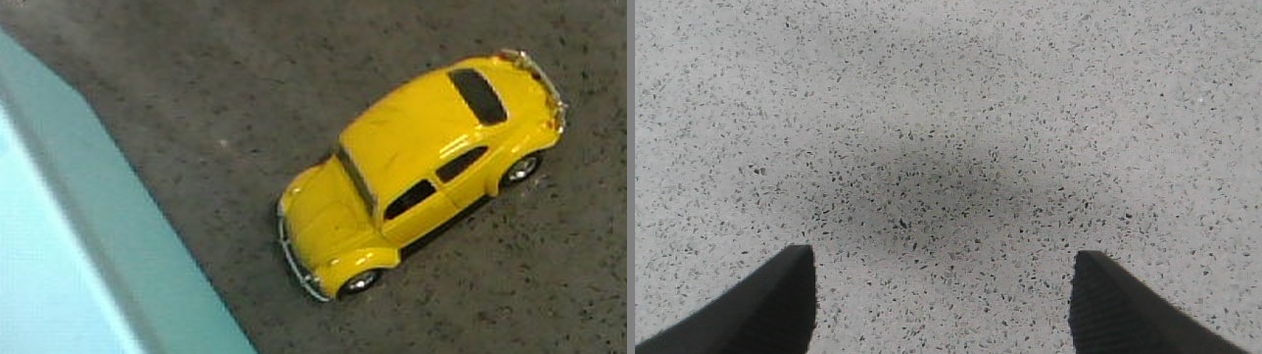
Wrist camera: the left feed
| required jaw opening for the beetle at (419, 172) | 47 millimeters |
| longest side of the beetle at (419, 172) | 112 millimeters |
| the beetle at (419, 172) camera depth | 280 millimeters |
